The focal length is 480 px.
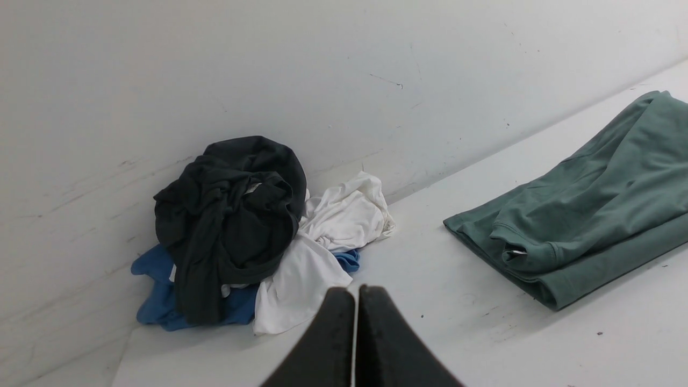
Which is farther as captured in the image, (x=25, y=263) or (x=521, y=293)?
(x=25, y=263)

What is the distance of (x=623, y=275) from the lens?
0.471m

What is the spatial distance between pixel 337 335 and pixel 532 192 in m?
0.563

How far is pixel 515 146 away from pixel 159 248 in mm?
613

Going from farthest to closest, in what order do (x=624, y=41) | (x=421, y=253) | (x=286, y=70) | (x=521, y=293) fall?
(x=624, y=41)
(x=286, y=70)
(x=421, y=253)
(x=521, y=293)

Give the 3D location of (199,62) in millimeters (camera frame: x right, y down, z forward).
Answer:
(-218, -203, 718)

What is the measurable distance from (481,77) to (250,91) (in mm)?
384

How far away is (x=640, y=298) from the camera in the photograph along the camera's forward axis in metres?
0.438

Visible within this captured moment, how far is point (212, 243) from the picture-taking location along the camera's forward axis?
678 mm

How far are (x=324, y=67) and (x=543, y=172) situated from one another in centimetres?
36.7

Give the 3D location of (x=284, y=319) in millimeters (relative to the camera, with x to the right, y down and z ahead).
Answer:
(-82, 156, 633)

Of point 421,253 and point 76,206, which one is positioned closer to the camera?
point 421,253

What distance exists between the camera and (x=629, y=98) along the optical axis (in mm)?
843

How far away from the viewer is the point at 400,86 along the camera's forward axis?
793mm

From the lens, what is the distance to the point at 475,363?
44.7 centimetres

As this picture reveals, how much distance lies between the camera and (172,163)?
2.505ft

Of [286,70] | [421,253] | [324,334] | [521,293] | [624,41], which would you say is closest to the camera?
[324,334]

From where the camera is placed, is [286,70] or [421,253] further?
[286,70]

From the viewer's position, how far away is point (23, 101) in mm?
687

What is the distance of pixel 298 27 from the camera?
730 mm

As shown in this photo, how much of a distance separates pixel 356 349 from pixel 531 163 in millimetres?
725

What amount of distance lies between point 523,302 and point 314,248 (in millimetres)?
278

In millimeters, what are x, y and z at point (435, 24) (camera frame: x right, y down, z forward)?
(140, -277, 770)
